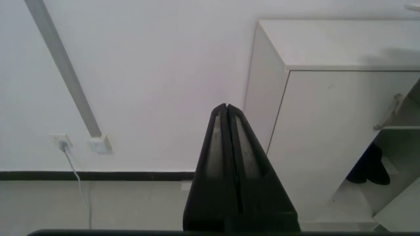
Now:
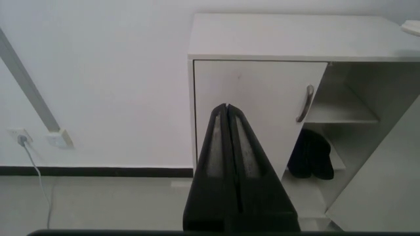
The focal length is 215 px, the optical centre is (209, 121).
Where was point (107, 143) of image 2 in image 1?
[147, 148]
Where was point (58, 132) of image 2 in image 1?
[99, 138]
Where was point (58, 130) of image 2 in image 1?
[99, 135]
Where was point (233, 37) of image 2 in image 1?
[316, 45]
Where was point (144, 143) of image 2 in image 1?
[184, 148]
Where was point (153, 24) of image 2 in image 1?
[212, 30]
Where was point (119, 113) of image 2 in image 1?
[164, 119]
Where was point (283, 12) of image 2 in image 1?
[345, 17]
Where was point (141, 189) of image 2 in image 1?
[178, 193]
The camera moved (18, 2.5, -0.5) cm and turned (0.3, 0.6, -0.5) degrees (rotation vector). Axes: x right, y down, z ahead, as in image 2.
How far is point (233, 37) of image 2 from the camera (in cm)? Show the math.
In image 1: (316, 45)
Lens distortion: small
With the camera's turn undone = (316, 45) rotated by (-0.3, -0.6, 0.5) degrees = (314, 48)
Parallax in x = 314 - 233 = 81 px
Pixels from centre = 314 - 209 = 105 px
Depth = (focal length * move right - pixels from centre * move ahead) / parallax = (215 * 18 - 105 * (-0.5)) / 81 = (3870 - (-52.5)) / 81 = 3922.5 / 81 = 48.4 cm
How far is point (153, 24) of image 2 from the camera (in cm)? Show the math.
In image 1: (212, 30)
Lens distortion: small
With the camera's turn undone = (212, 30) rotated by (-0.3, -0.6, 0.5) degrees = (211, 31)
Parallax in x = 211 - 153 = 58 px
Pixels from centre = 211 - 209 = 2 px
Depth = (focal length * move right - pixels from centre * move ahead) / parallax = (215 * 18 - 2 * (-0.5)) / 58 = (3870 - (-1)) / 58 = 3871 / 58 = 66.7 cm
